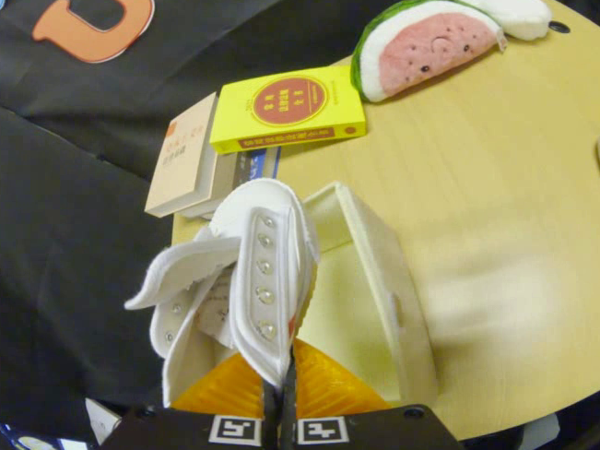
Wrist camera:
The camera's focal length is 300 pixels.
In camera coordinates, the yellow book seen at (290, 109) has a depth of 18.3 inches.
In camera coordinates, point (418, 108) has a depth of 16.7 inches.
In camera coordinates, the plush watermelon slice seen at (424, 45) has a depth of 13.6 inches.
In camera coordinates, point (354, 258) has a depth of 15.7 inches.
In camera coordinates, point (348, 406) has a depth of 3.4 inches.
